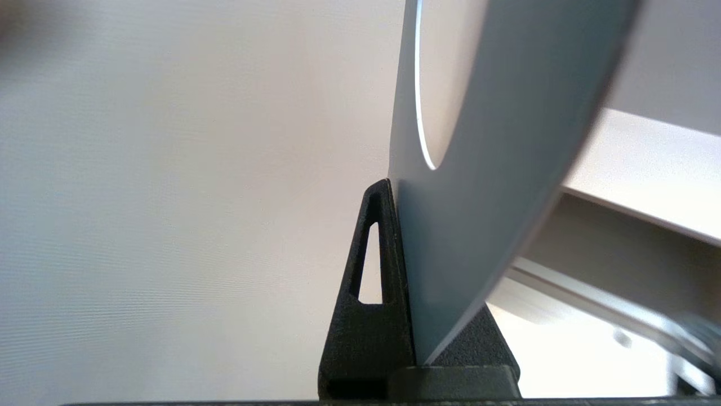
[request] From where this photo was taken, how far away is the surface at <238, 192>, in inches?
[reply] 9.7 in
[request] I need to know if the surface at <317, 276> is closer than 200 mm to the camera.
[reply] no
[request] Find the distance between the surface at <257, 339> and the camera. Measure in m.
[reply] 0.334 m
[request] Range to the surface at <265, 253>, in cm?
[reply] 30.0 cm
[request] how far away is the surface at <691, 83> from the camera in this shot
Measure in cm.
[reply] 97.9 cm
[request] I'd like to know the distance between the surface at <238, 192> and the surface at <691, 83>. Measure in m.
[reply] 1.279 m
